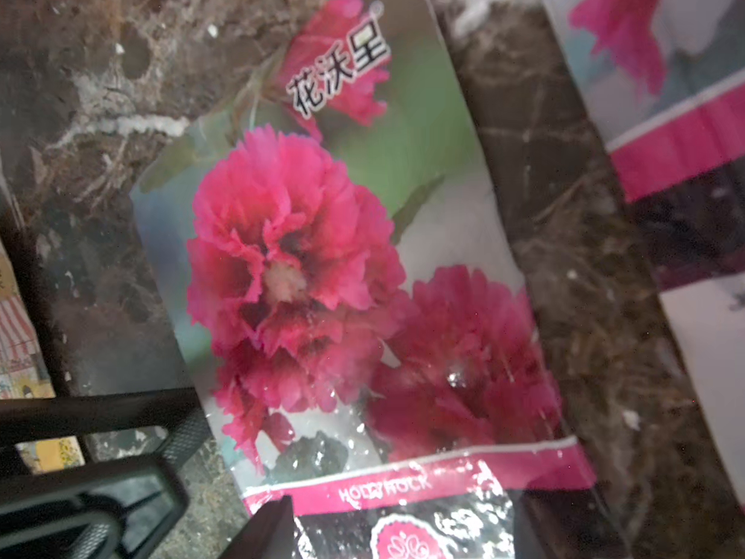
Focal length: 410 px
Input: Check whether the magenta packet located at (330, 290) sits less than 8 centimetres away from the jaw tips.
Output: Yes.
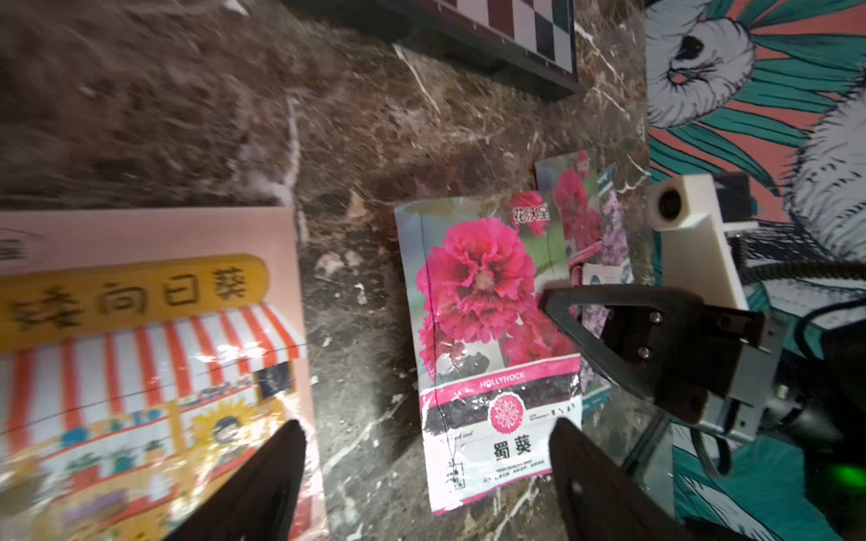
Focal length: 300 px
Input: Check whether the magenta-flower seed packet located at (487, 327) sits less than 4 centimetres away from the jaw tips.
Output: No.
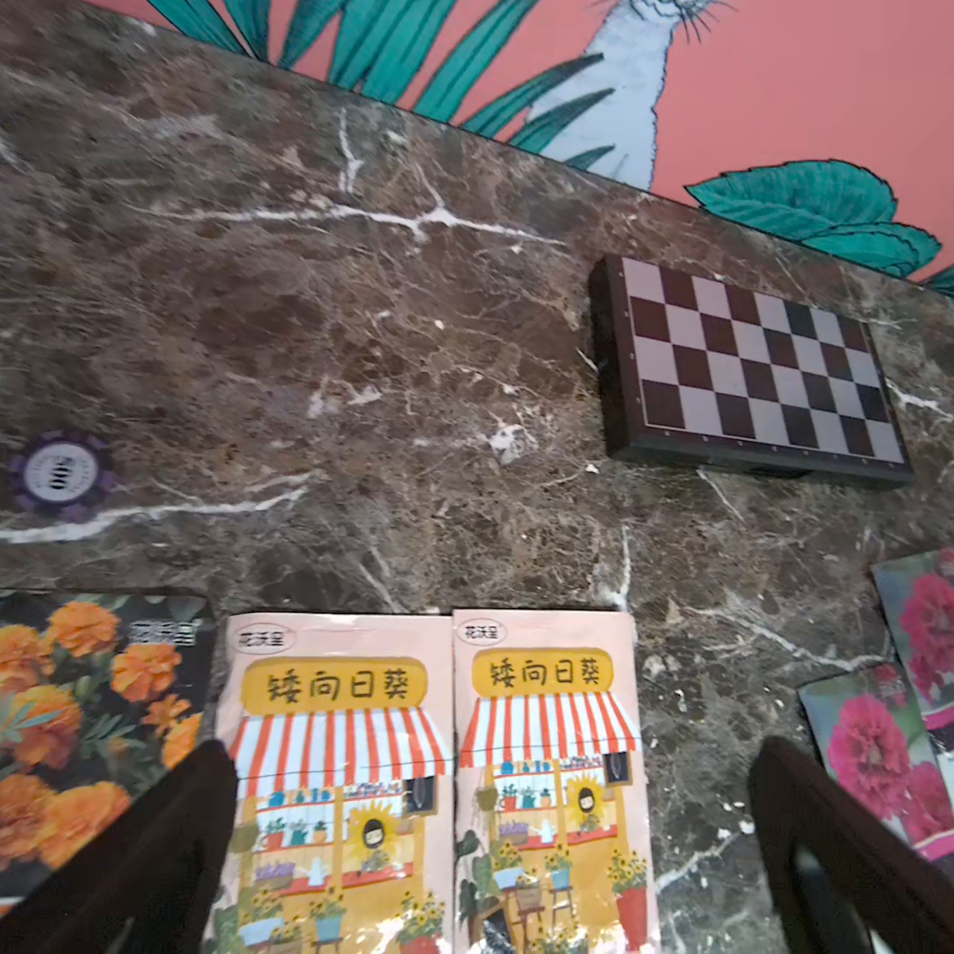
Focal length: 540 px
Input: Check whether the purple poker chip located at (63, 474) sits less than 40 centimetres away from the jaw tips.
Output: Yes.
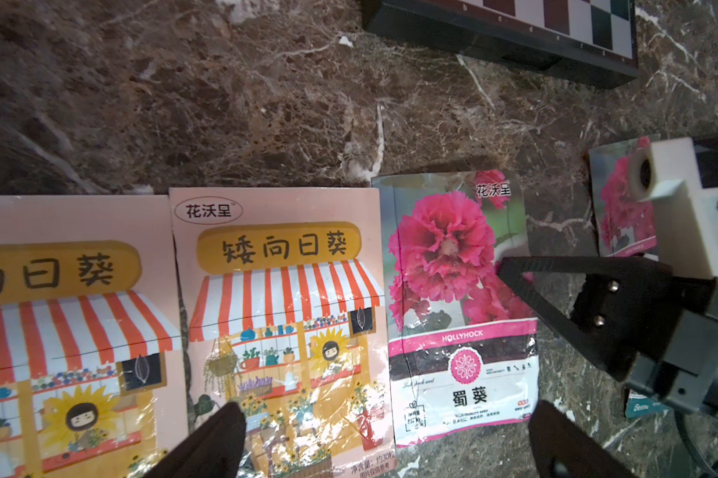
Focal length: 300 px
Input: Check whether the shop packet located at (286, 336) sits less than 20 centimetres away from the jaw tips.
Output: Yes.
